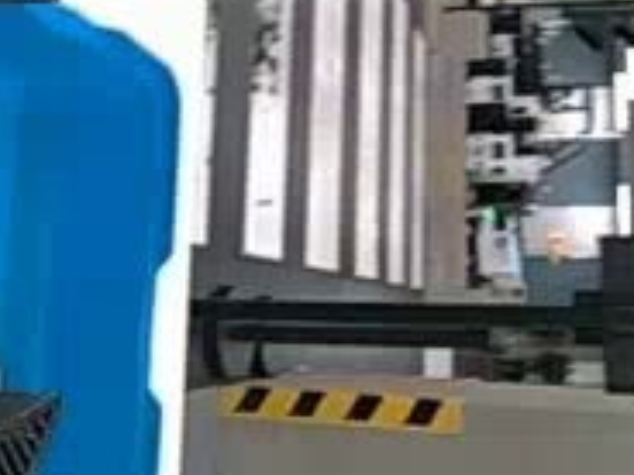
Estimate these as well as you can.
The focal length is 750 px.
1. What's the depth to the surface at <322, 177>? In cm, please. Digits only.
368.0
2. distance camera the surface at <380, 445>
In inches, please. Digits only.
94.1
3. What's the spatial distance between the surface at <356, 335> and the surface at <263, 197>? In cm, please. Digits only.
73.9
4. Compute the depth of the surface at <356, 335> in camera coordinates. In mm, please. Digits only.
2485
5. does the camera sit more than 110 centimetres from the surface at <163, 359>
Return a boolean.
false
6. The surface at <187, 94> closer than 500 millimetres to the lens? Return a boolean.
false
